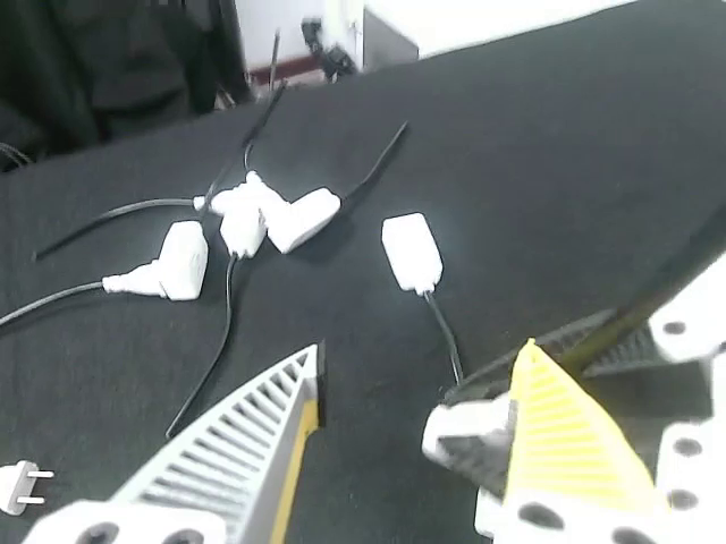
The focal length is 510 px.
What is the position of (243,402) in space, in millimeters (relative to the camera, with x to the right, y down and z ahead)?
(-21, 27, 102)

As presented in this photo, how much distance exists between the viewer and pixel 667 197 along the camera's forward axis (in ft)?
1.198

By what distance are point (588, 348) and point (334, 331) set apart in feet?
0.608

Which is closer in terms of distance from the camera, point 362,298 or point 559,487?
point 559,487

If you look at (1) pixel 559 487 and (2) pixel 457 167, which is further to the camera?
(2) pixel 457 167

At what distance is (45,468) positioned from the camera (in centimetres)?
27.0

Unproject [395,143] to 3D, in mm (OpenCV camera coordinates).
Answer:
(35, -97, 407)

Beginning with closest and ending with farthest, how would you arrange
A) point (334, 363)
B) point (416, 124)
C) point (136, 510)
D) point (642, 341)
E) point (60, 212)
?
point (136, 510), point (642, 341), point (334, 363), point (60, 212), point (416, 124)

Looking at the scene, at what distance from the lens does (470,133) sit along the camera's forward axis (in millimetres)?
411

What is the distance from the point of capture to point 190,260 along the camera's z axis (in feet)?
1.073

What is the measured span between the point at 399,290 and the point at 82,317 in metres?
0.199

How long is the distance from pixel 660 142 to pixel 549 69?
0.115 meters

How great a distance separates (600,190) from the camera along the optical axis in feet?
1.218

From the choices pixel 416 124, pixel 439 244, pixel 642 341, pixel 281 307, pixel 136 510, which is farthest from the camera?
pixel 416 124

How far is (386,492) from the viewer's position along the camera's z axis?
0.259 m

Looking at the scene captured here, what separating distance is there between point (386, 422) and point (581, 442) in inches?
7.78

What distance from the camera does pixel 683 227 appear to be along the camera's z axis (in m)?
0.350

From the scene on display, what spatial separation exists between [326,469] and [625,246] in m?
0.240

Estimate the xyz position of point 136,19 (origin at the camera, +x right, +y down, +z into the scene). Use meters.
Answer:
(-0.212, -0.243, 0.512)

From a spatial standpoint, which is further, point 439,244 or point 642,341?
point 439,244

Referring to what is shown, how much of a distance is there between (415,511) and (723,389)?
175 mm

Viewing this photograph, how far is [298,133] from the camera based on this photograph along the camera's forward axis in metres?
0.417

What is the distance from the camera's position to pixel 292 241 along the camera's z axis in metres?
0.342
